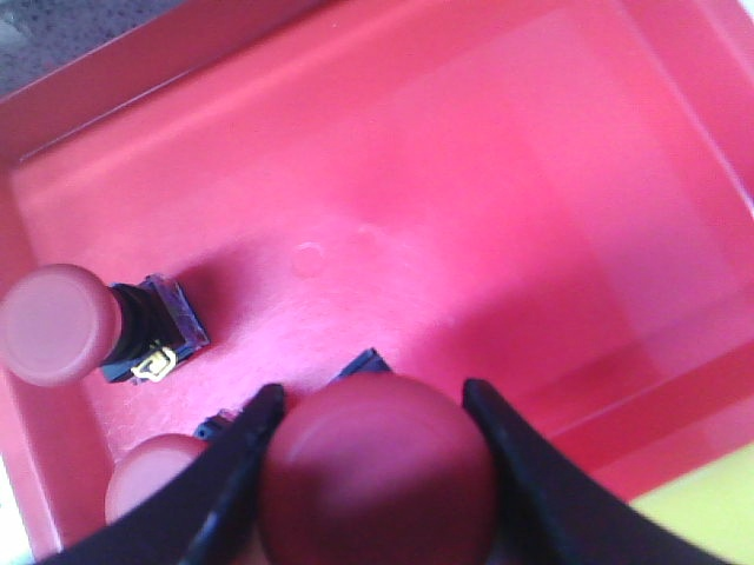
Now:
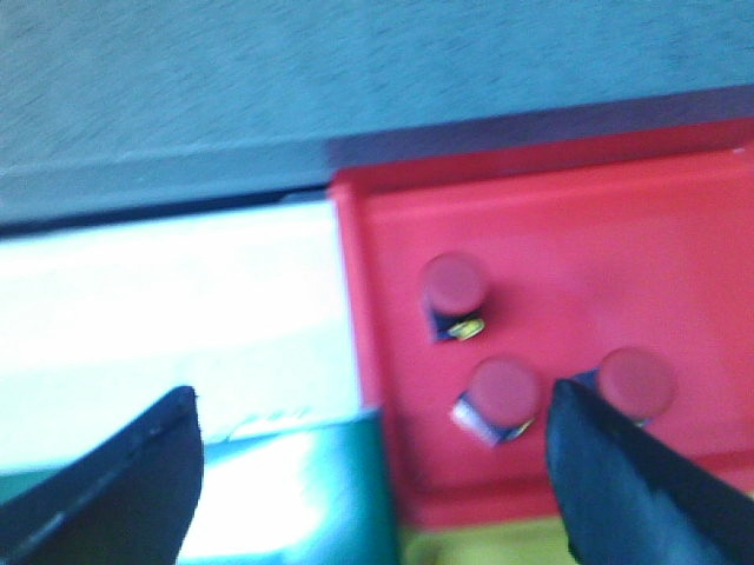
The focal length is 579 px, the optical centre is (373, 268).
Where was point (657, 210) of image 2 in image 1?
[446, 41]
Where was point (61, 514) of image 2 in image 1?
on the gripper
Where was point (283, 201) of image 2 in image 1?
out of view
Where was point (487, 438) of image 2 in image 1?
hidden
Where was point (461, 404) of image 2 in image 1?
hidden
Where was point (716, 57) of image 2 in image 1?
out of view
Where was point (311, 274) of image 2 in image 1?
out of view
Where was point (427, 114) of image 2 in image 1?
out of view
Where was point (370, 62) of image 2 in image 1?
out of view
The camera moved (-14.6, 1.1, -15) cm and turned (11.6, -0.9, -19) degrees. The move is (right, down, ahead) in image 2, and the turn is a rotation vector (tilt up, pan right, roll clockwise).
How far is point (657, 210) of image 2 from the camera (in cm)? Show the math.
Same point in image 1: (446, 41)
Lens distortion: small
Without the rotation = (446, 41) rotated by (-11.6, 0.9, 19) degrees = (499, 201)
Shift in x = 499 - 657 = -158 px
Pixels from centre = 499 - 373 = 126 px
Depth = (focal length × move right - pixels from centre × move ahead) / shift = (579 × (-14.6) - 126 × (-15)) / (-158) = (-8453.4 - (-1890)) / (-158) = -6563.4 / (-158) = 41.5 cm
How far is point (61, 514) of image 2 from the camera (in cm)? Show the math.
Same point in image 1: it moves with the camera, so can't triangulate
Depth by eye ≈ 7.1 cm
